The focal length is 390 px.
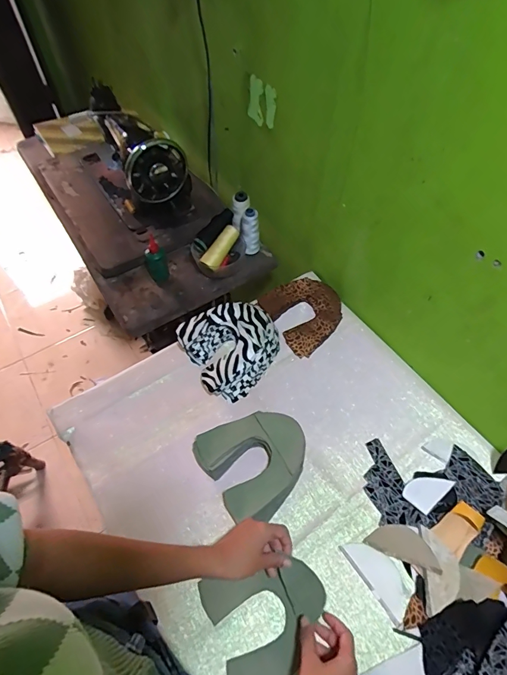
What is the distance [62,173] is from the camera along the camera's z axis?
1069 millimetres

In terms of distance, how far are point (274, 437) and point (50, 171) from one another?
96.6 centimetres

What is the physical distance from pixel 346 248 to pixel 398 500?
46.6cm

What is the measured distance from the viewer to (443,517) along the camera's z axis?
58.6cm

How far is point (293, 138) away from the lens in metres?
0.75

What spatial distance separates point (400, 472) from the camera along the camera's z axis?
641 mm

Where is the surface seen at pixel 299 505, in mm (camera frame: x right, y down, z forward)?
(74, 270, 616)

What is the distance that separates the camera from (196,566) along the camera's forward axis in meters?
0.46

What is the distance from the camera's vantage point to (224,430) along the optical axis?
2.126 ft

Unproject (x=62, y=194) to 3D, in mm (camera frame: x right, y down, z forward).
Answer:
(-485, -364, 976)

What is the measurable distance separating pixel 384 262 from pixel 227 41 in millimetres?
520

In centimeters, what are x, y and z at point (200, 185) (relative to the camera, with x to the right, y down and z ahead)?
(-14.6, -41.6, 105.5)

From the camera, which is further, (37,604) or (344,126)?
(344,126)

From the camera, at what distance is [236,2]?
65.7 centimetres

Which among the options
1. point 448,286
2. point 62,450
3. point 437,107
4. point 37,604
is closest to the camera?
point 37,604

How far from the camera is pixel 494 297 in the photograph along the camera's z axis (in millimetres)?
539

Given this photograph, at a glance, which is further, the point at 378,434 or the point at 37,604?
the point at 378,434

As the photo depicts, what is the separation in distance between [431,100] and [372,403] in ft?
1.55

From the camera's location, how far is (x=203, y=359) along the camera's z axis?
75.3 centimetres

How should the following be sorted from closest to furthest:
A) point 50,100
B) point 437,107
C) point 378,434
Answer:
point 437,107 → point 378,434 → point 50,100

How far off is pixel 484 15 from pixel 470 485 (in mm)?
616

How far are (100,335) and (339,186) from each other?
4.330 ft

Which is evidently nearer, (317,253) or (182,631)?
(182,631)
